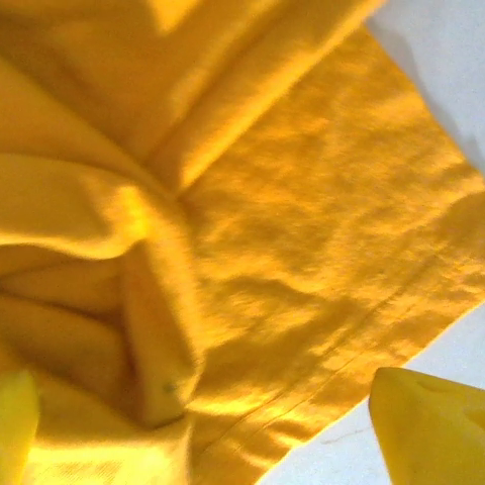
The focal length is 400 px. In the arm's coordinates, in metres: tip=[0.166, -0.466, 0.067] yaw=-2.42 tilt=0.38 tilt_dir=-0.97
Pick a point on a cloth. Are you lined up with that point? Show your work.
Cloth: at (194, 211)
Going straight down, the gripper lands at: (196, 334)
Offset right in the image ~ 0.000 m
Offset up in the image ~ 0.043 m
Image right, in the arm's axes = (cos(yaw), sin(yaw)) = (cos(-2.42), sin(-2.42)) = (-0.751, -0.661)
Image up, in the arm's axes = (-sin(yaw), cos(yaw)) = (0.661, -0.751)
Move = offset right * image right + offset up * image up = 0.000 * (-0.751, -0.661) + 0.043 * (0.661, -0.751) = (0.028, -0.032) m
Target = tip + move = (0.166, -0.466) + (0.028, -0.032) = (0.194, -0.498) m
Distance to move = sqrt(0.028**2 + (-0.032)**2) = 0.043 m
Lined up (within 0.02 m)? 0.043 >= 0.02, so no
